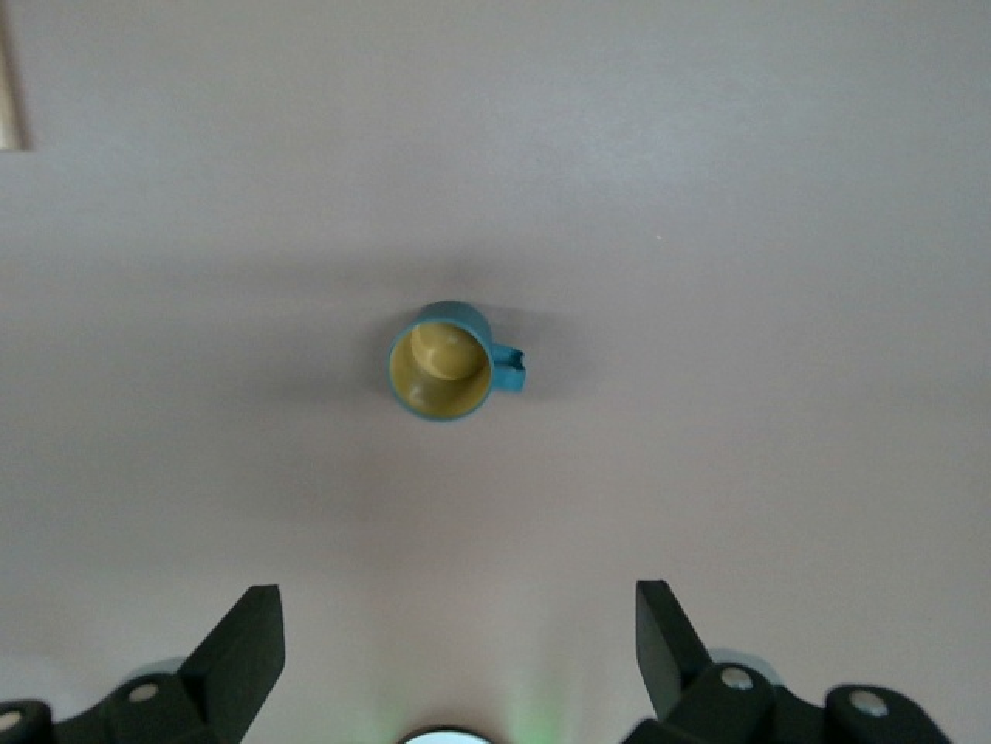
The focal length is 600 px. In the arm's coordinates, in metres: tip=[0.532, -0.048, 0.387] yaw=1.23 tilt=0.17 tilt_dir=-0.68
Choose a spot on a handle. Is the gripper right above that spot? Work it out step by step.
Handle: at (511, 372)
Where the gripper would land: (506, 324)
Offset right in the image ≈ 0.006 m
Offset up in the image ≈ -0.024 m
Image right, in the arm's axes = (cos(yaw), sin(yaw)) = (cos(1.23), sin(1.23)) = (0.334, 0.942)
Image up, in the arm's axes = (-sin(yaw), cos(yaw)) = (-0.942, 0.334)
Move = offset right * image right + offset up * image up = 0.006 * (0.334, 0.942) + (-0.024) * (-0.942, 0.334) = (0.025, -0.002) m
Target = tip + move = (0.532, -0.048) + (0.025, -0.002) = (0.557, -0.050) m
Length of the move = sqrt(0.025^2 + (-0.002)^2) = 0.025 m
Lined up (within 0.02 m)? 0.025 >= 0.02, so no
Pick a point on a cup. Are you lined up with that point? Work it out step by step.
Cup: at (445, 368)
Where the gripper would land: (506, 324)
Offset right in the image ≈ -0.056 m
Offset up in the image ≈ -0.040 m
Image right, in the arm's axes = (cos(yaw), sin(yaw)) = (cos(1.23), sin(1.23)) = (0.334, 0.942)
Image up, in the arm's axes = (-sin(yaw), cos(yaw)) = (-0.942, 0.334)
Move = offset right * image right + offset up * image up = -0.056 * (0.334, 0.942) + (-0.040) * (-0.942, 0.334) = (0.019, -0.066) m
Target = tip + move = (0.532, -0.048) + (0.019, -0.066) = (0.551, -0.114) m
Length of the move = sqrt(0.019^2 + (-0.066)^2) = 0.069 m
Lined up (within 0.02 m)? 0.069 >= 0.02, so no
